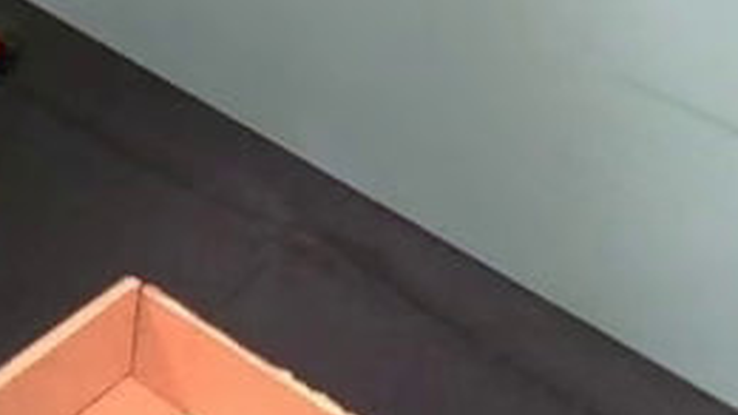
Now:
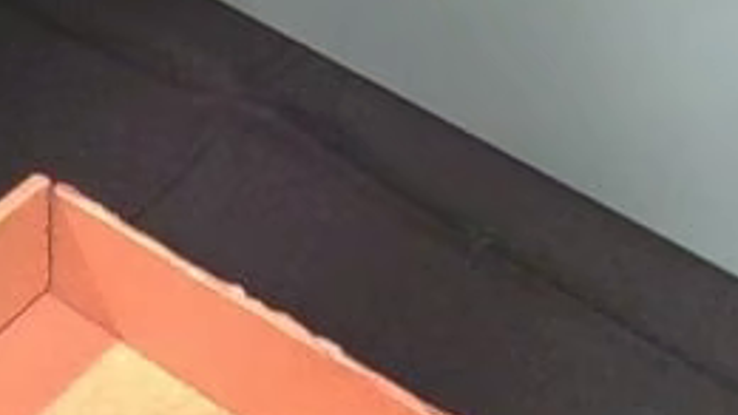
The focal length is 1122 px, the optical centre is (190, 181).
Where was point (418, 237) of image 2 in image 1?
[436, 346]
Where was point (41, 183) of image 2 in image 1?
[132, 283]
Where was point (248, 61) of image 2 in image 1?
[298, 195]
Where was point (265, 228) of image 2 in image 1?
[308, 333]
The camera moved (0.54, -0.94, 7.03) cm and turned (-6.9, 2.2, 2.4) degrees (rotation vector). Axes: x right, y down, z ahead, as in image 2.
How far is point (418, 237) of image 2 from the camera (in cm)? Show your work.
Same point in image 1: (436, 346)
Lens distortion: small
With the camera's turn undone = (436, 346) rotated by (6.9, -2.2, -2.4) degrees = (393, 200)
Shift in y = 200 - 237 = -37 px
Pixels from centre = 200 - 181 = 19 px
Depth = (focal length * move down - pixels from centre * move ahead) / shift = (1122 * (-0.94) - 19 * 7.03) / (-37) = (-1054.68 - 133.57) / (-37) = -1188.25 / (-37) = 32.1 cm
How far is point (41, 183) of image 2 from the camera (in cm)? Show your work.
Same point in image 1: (132, 283)
Lens distortion: small
With the camera's turn undone = (132, 283) rotated by (6.9, -2.2, -2.4) degrees = (90, 151)
Shift in x = 90 - 41 = 49 px
Pixels from centre = 90 - 190 = -100 px
Depth = (focal length * move right - pixels from centre * move ahead) / shift = (1122 * 0.54 - (-100) * 7.03) / 49 = (605.88 - (-703)) / 49 = 1308.88 / 49 = 26.7 cm
